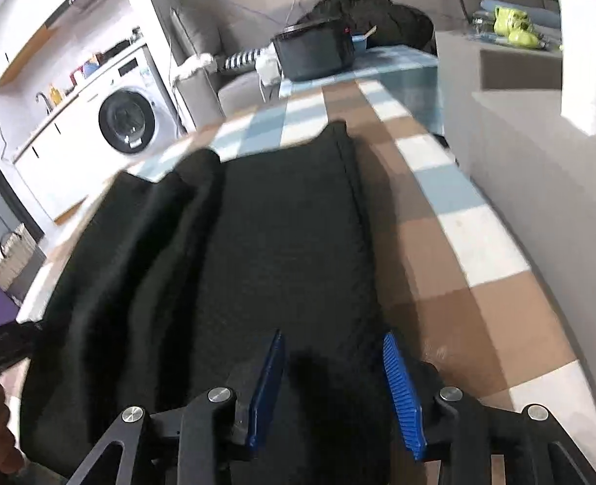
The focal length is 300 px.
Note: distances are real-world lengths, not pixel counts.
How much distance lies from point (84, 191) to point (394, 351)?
10.354ft

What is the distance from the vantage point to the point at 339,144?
11.11 inches

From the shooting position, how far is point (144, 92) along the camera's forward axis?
1759 mm

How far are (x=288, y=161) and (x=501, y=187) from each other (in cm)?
20.6

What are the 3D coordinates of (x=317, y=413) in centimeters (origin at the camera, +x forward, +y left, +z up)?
(11.7, -0.7, -7.5)

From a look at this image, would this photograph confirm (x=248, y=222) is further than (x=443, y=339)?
Yes

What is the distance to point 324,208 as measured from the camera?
221mm

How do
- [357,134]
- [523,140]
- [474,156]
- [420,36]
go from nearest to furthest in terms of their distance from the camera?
[523,140], [474,156], [357,134], [420,36]

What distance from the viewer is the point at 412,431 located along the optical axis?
63mm

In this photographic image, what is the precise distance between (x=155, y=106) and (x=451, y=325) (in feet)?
7.557

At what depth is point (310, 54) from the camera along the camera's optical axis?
94.7cm

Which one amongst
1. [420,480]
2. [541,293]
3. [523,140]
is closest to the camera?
[420,480]

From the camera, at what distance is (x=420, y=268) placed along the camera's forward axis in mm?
183

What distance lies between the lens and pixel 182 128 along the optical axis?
2.005 metres

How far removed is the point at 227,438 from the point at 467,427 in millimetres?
61

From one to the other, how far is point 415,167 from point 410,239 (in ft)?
0.326

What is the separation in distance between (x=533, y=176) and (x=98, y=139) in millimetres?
2795

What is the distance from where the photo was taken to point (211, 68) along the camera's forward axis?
1.577 metres

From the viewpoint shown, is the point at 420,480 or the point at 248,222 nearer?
the point at 420,480

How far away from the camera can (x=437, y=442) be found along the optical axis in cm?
5.5

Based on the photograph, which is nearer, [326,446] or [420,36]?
[326,446]

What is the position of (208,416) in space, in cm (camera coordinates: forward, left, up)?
(6.6, 2.5, -4.5)

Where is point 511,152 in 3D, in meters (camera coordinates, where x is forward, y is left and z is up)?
(0.192, -0.171, 0.078)
